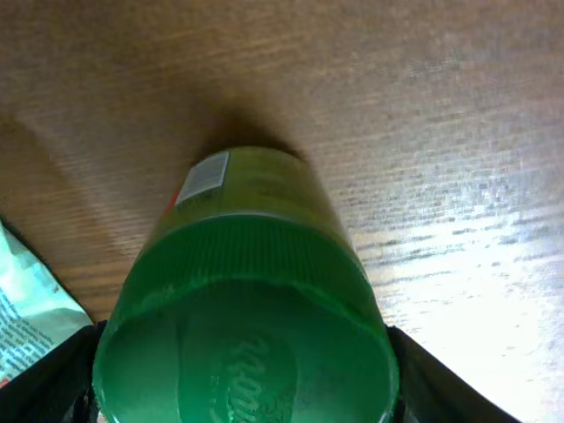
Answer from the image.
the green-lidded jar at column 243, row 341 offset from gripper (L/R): Right 0.002 m
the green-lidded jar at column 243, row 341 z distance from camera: 0.068 m
